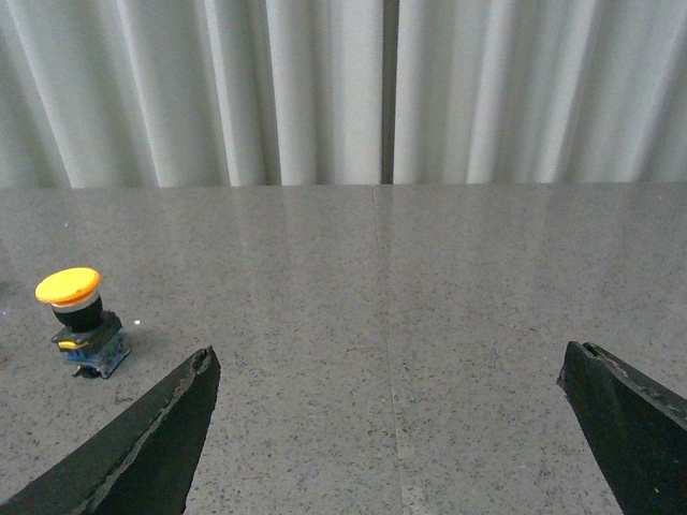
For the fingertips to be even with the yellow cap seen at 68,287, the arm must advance 15.8 cm.
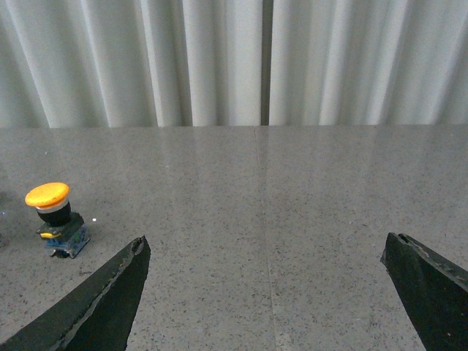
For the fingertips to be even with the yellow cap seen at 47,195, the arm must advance 15.7 cm.
